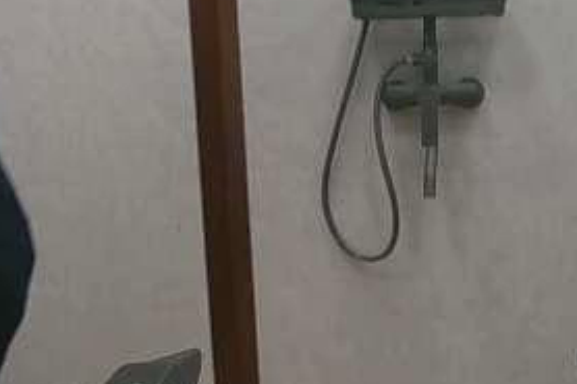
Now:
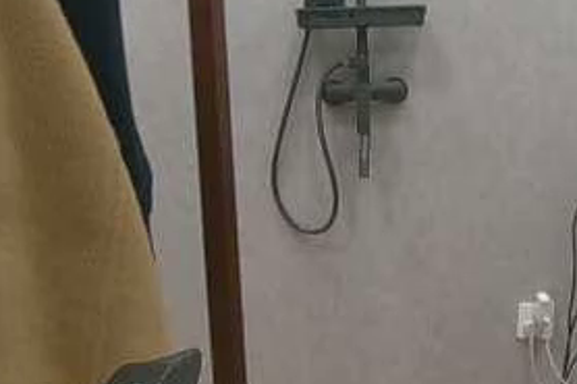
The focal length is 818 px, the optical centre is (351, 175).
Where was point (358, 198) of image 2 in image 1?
[422, 219]
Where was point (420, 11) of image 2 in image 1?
out of view
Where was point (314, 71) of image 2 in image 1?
[373, 69]
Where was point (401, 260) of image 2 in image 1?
[473, 294]
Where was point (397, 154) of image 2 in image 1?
[470, 169]
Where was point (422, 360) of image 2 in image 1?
out of view
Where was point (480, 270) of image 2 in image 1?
[568, 309]
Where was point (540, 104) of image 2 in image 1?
out of view
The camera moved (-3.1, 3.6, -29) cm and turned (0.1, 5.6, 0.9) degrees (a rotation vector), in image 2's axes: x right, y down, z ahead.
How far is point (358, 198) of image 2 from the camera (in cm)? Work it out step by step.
Match in image 1: (422, 219)
Lens distortion: small
With the camera's turn undone = (422, 219) rotated by (-0.1, -5.6, -0.9) degrees = (343, 220)
Parallax in y = 220 − 198 = 22 px
Pixels from centre = 220 − 175 = 45 px
Depth = (focal length × move down − pixels from centre × move ahead) ÷ parallax = (818 × 3.6 − 45 × (-29)) ÷ 22 = (2944.8 − (-1305)) ÷ 22 = 4249.8 ÷ 22 = 193.2 cm
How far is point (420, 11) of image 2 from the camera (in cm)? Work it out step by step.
Match in image 1: out of view, so can't triangulate
Depth ≈ 175.2 cm
